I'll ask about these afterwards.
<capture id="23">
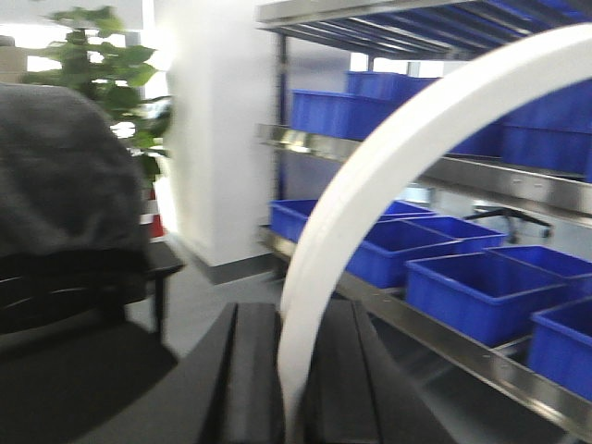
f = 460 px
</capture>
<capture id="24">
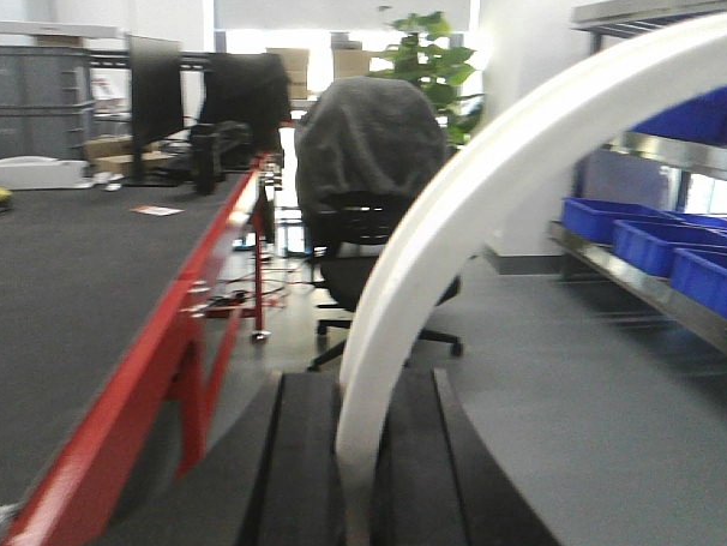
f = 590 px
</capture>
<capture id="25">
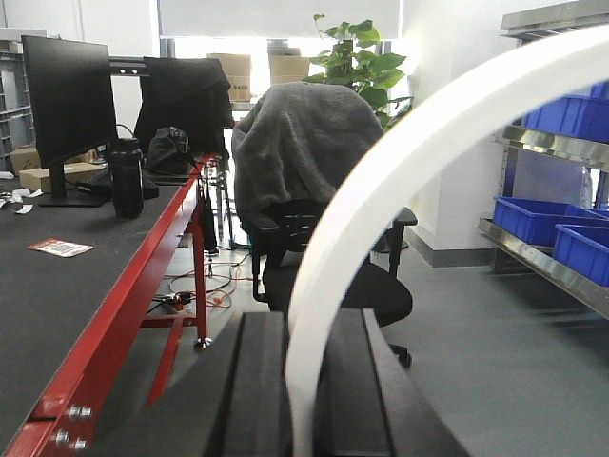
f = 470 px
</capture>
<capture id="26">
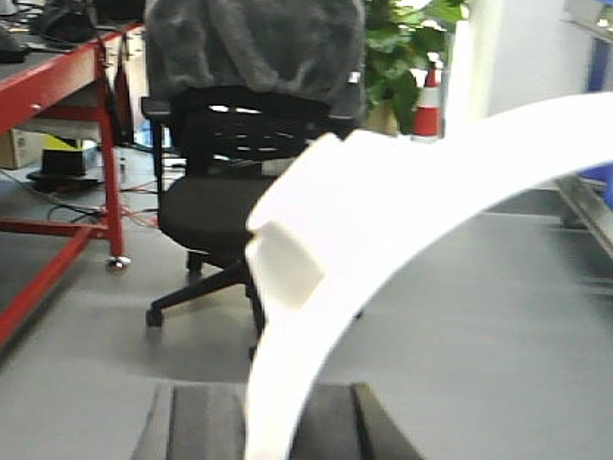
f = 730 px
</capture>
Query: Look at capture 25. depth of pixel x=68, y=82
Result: 1384 millimeters
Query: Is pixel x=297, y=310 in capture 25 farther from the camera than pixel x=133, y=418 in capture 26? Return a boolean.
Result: false
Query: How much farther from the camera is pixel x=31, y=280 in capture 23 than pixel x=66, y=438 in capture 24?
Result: 458 millimeters
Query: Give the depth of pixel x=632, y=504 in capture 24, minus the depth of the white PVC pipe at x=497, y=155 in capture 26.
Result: 1607 millimeters
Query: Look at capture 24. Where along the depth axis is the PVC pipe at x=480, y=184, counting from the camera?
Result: 83 millimeters
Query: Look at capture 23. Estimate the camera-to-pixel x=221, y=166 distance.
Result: 2460 millimeters
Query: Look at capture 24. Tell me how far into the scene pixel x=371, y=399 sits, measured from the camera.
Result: 89 millimeters
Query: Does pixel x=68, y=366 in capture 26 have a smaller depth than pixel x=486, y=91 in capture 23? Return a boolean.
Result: false
